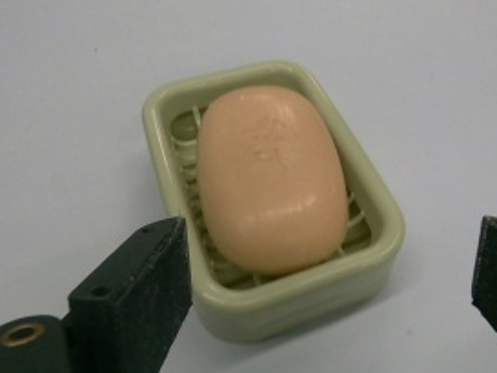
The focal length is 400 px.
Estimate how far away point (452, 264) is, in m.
0.177
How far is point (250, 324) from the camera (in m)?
0.141
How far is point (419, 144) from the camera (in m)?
0.215
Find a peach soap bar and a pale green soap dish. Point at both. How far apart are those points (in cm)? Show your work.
Peach soap bar: pixel (272, 179), depth ≈ 14.2 cm
Pale green soap dish: pixel (295, 304), depth ≈ 14.2 cm
Gap in the image plane ≈ 4.6 cm
Depth gap = 14.2 − 14.2 = 0.0 cm
Straight-line distance = √(gap in the image plane² + depth gap²) = √(4.6² + 0.0²) = 4.6 cm
